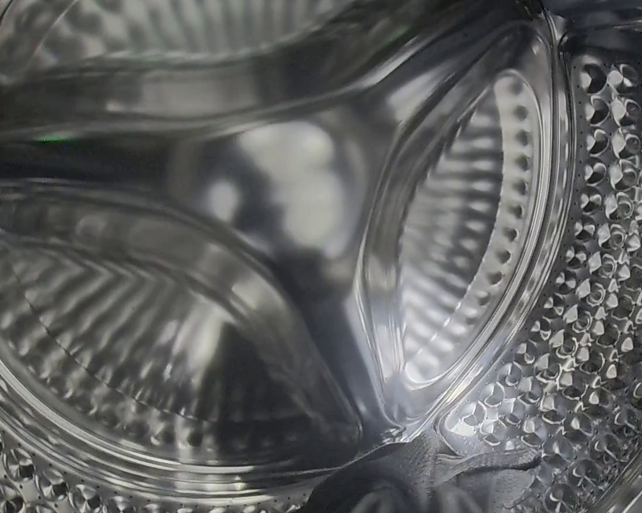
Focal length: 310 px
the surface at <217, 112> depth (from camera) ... 14.8 centimeters
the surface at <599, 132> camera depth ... 18.1 centimeters
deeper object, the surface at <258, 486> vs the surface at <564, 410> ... the surface at <258, 486>
